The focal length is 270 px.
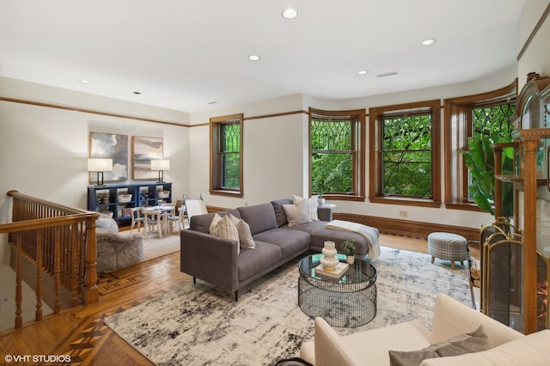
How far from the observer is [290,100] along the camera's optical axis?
541 cm

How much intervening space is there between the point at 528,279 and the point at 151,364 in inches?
90.4

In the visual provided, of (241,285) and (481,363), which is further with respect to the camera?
(241,285)

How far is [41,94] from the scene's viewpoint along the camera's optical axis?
4.82 m

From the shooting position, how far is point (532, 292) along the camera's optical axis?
4.23ft

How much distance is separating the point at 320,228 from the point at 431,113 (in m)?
3.15

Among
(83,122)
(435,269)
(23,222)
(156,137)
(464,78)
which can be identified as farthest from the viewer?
(156,137)

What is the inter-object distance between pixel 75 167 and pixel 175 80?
2770 mm

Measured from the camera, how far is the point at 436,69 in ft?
13.1

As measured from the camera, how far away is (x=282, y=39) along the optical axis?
308cm

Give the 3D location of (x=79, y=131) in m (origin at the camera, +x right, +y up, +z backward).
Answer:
(-3.90, 1.02, -5.29)

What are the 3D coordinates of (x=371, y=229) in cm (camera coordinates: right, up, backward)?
(139, -67, -382)

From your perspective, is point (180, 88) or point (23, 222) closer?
point (23, 222)

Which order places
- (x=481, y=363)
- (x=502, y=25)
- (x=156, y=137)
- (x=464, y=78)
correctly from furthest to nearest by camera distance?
1. (x=156, y=137)
2. (x=464, y=78)
3. (x=502, y=25)
4. (x=481, y=363)

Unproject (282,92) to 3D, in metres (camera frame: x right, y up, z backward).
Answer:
(0.14, 1.79, -5.25)

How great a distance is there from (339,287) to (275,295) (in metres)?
0.67

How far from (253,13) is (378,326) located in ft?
10.1

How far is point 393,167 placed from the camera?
5.39 metres

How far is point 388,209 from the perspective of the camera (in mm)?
5312

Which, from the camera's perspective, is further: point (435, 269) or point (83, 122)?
point (83, 122)

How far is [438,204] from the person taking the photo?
190 inches

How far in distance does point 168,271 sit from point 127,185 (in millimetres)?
3061

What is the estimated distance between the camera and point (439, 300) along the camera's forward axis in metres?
1.39
